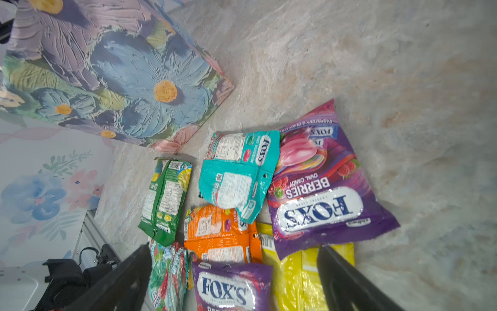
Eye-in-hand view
Prompt: Which is it for the yellow snack pouch at x=295, y=275 to reach the bag at x=161, y=212: farther from the camera, or closer to it?
Response: farther

Prompt: Which 3D move takes the teal pouch at x=239, y=165 to the purple pouch at x=325, y=209, stated as camera left/right, up/down and forward/back distances? [cm]
Response: right: 10.1, down: 4.5, back: 5.9

Prompt: To reach the purple pouch at x=325, y=209, does the bag at x=161, y=212 need to go left or right, judging by the image?
Response: right

Prompt: To bring the purple pouch at x=325, y=209 to the orange pouch at x=221, y=239, is the motion to the right or to the left in the image?
Response: left

Prompt: In the image, should the purple pouch at x=325, y=209 move up or down to reach the yellow snack pouch at x=295, y=275?
Response: down

